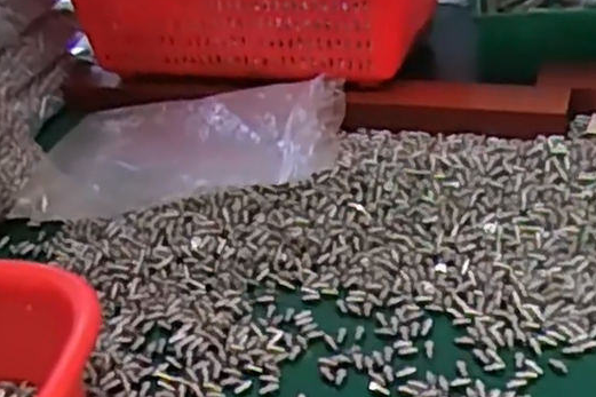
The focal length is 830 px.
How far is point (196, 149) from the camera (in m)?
0.540
